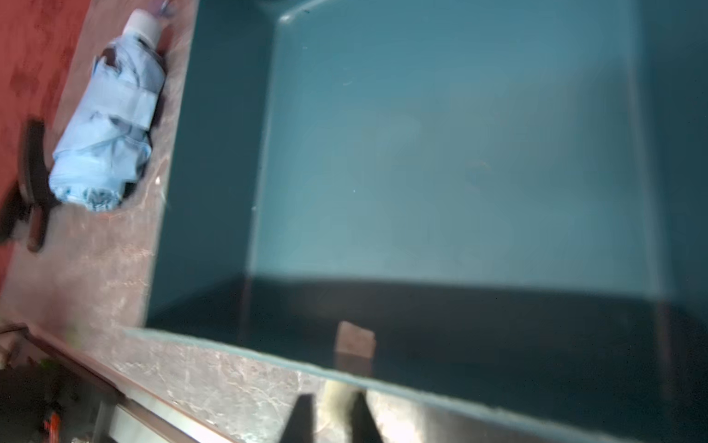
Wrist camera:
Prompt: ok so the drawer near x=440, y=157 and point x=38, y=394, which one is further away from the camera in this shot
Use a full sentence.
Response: In terms of distance to the camera, between the drawer near x=440, y=157 and point x=38, y=394 the larger belongs to point x=38, y=394.

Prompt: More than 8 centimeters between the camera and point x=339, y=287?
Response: yep

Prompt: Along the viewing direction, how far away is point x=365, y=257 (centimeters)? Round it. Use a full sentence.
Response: The distance from the camera to point x=365, y=257 is 15 centimeters.

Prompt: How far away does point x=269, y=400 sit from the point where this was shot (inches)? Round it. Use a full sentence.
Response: The camera sees point x=269, y=400 at a depth of 6 inches.

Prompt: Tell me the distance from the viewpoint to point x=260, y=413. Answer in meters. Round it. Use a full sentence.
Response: In camera coordinates, point x=260, y=413 has a depth of 0.16 meters.

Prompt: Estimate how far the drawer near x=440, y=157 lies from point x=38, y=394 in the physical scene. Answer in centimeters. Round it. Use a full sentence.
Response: Measured point to point, point x=38, y=394 and the drawer near x=440, y=157 are 35 centimeters apart.

